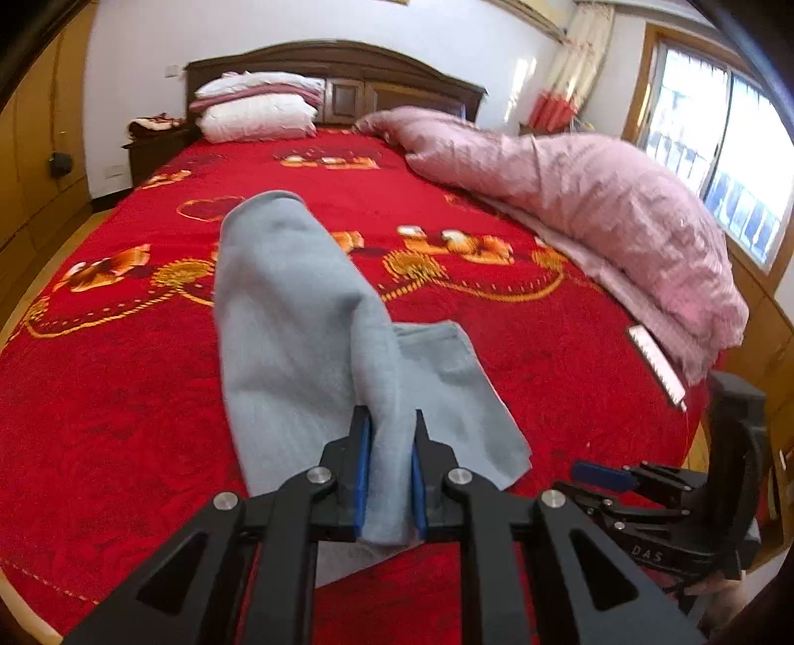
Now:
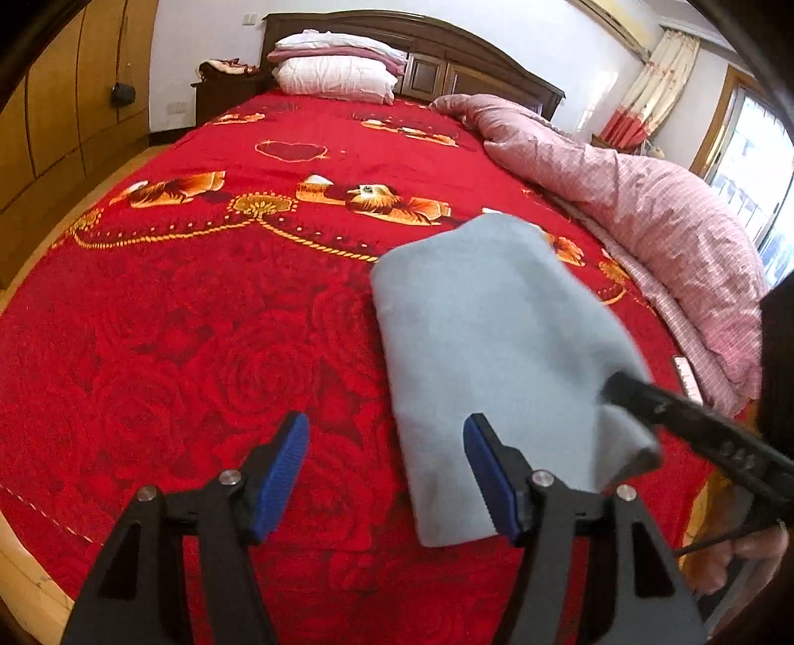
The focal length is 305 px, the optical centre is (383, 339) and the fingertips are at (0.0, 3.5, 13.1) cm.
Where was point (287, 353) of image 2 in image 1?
[210, 418]
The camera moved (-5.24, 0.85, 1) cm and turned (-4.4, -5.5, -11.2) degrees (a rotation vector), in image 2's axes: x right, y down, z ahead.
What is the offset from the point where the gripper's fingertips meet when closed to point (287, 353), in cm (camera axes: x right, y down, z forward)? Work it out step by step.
In image 1: (210, 418)
Lens distortion: too large to triangulate
Depth by eye ≈ 19.8 cm
Right of the camera ≈ -6.5 cm
Down from the camera ≈ 1.0 cm
From the fingertips = (right, down, depth) − fingertips = (-6.5, 1.0, 19.8) − (0.0, 3.5, 13.1) = (-6.5, -2.5, 6.7) cm
Between the fingers? no
